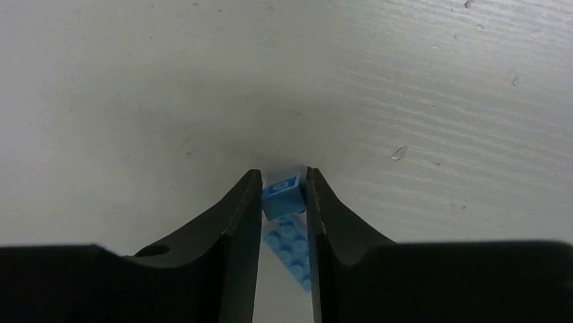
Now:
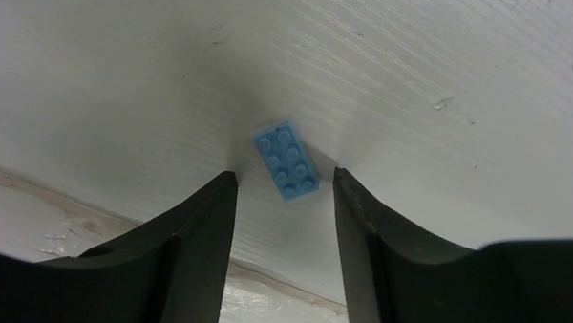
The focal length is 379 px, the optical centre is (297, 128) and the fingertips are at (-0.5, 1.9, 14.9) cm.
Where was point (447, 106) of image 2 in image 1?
[404, 154]
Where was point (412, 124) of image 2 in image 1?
[378, 180]
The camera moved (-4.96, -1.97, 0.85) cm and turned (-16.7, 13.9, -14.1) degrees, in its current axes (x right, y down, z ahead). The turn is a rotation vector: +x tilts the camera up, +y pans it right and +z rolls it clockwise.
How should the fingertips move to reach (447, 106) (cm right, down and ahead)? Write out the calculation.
In image 1: (404, 154)
Lens distortion: small
Corrected for the turn = (404, 154) rotated by (16.7, -13.9, 14.1) degrees = (315, 58)
Shift in x = 315 - 447 = -132 px
Pixels from centre = 315 - 297 = 18 px
Depth = (focal length * move right - pixels from centre * move ahead) / shift = (379 * (-4.96) - 18 * 0.85) / (-132) = (-1879.84 - 15.3) / (-132) = -1895.14 / (-132) = 14.4 cm
Right of the camera = (x - centre x) * depth / focal length = (447 - 297) * 14.4 / 379 = 5.7 cm
Down from the camera = (y - centre y) * depth / focal length = (106 - 128) * 14.4 / 379 = -0.8 cm
Offset = (right, down, depth) - fingertips = (5.7, -0.8, 14.4) - (-0.5, 1.9, 14.9) = (6.2, -2.7, -0.5) cm
Would closing now pinch that exact spot? no
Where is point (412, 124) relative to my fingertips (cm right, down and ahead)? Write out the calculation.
In image 1: (378, 180)
Lens distortion: small
Corrected for the turn = (378, 180) rotated by (16.7, -13.9, 14.1) degrees = (284, 76)
Shift in x = 284 - 412 = -128 px
Pixels from centre = 284 - 297 = -13 px
Depth = (focal length * move right - pixels from centre * move ahead) / shift = (379 * (-4.96) - (-13) * 0.85) / (-128) = (-1879.84 - (-11.05)) / (-128) = -1868.79 / (-128) = 14.6 cm
Right of the camera = (x - centre x) * depth / focal length = (412 - 297) * 14.6 / 379 = 4.4 cm
Down from the camera = (y - centre y) * depth / focal length = (124 - 128) * 14.6 / 379 = -0.2 cm
Offset = (right, down, depth) - fingertips = (4.4, -0.2, 14.6) - (-0.5, 1.9, 14.9) = (4.9, -2.1, -0.3) cm
Would closing now pinch that exact spot? maybe
